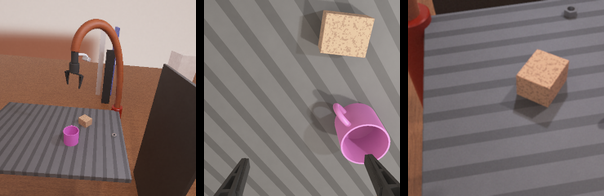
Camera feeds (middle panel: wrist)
Find the distance between the mug and the camera. [cm] A rough figure will do. -> 48 cm
Before grasping the box, should you move the gripper right? (Y/N) -> Y
left or right of the jaws: the mug -> right
How far should I advance the hand so its fingertips are level with the box in cm? A rough figure will do. -> 22 cm
